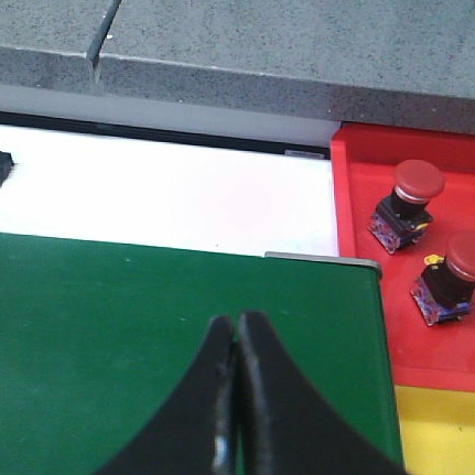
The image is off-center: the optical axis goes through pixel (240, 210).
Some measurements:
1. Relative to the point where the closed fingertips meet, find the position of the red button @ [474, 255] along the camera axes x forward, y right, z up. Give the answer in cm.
[24.5, 15.6, 0.2]
